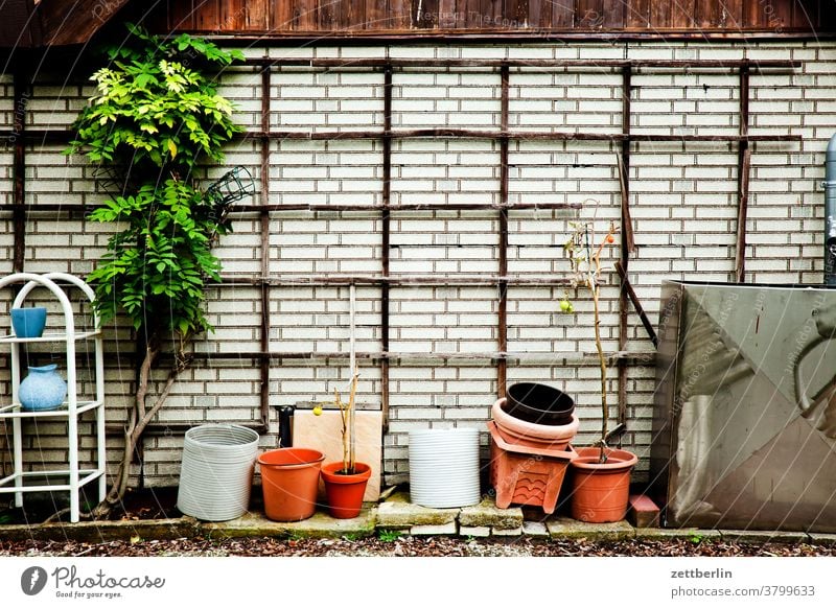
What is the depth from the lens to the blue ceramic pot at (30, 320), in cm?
411.3
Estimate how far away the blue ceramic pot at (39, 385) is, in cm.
408.0
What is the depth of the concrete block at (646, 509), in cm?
417.6
